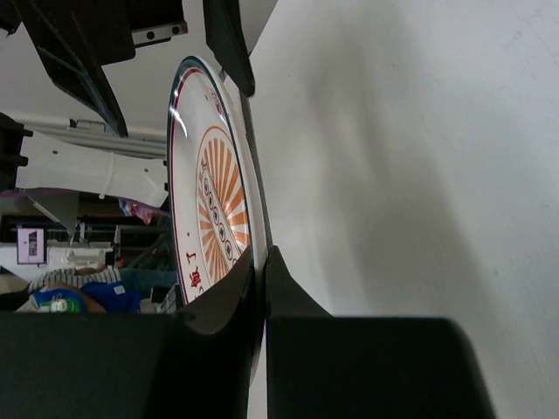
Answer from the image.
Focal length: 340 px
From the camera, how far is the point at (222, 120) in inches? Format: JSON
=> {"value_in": 6.6}
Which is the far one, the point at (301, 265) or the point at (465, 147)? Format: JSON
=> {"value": "point at (301, 265)"}
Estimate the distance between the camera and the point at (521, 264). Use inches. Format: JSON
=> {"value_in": 8.9}
